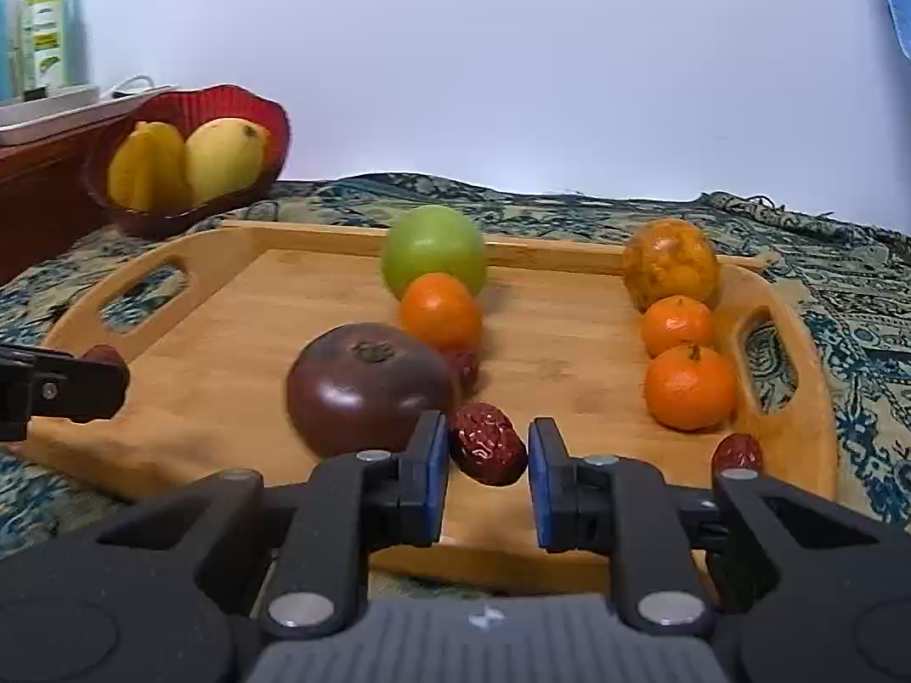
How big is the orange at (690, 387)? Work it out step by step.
Real size ≈ 3.6 cm
Endpoints: (690, 345), (690, 430)
Size in the image = 430 − 345 = 85 px
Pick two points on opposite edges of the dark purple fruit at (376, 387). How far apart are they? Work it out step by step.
Real size ≈ 6.4 cm
Endpoints: (285, 394), (456, 381)
Size in the image = √((456 − 285)² + (394 − 381)²) = 171 px
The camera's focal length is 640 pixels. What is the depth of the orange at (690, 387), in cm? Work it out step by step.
Distance = focal length × real size ÷ size in the image = 640 × 3.6 ÷ 85 = 27.1 cm
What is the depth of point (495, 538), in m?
0.183
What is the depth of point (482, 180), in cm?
76.5
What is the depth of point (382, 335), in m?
0.241
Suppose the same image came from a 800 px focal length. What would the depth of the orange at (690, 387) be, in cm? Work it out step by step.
Distance = focal length × real size ÷ size in the image = 800 × 3.6 ÷ 85 = 33.9 cm
